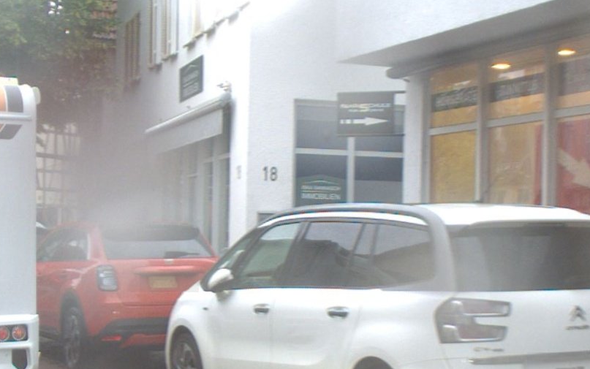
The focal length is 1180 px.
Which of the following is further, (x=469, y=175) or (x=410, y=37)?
(x=469, y=175)

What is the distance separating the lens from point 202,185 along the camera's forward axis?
20.4 meters

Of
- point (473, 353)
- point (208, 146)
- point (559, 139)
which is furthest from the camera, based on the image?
point (208, 146)

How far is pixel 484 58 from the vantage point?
12.5 meters

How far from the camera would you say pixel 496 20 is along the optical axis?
1108cm

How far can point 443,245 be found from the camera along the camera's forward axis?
6969 mm

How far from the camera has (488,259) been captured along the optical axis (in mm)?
6868

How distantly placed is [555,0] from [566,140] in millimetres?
1927

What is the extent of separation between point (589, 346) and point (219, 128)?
39.2ft

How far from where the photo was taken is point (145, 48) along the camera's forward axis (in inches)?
1001

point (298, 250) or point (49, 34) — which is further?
point (49, 34)

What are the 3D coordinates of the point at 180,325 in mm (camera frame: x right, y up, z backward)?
(-956, -1124, -9813)

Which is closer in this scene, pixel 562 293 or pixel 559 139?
pixel 562 293

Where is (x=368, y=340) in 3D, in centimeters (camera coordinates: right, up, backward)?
(46, -93, -735)

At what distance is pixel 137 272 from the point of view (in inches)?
465

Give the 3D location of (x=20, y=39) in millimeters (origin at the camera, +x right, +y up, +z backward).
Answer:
(-4901, 2469, -21019)

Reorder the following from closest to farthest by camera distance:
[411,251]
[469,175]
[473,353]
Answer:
[473,353] → [411,251] → [469,175]

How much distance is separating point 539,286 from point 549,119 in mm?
4945

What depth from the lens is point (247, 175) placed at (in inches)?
693

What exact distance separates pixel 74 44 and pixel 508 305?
665 inches

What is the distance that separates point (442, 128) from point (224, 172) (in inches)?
255

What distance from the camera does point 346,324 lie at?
25.0ft

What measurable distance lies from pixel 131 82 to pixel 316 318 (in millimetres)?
19069
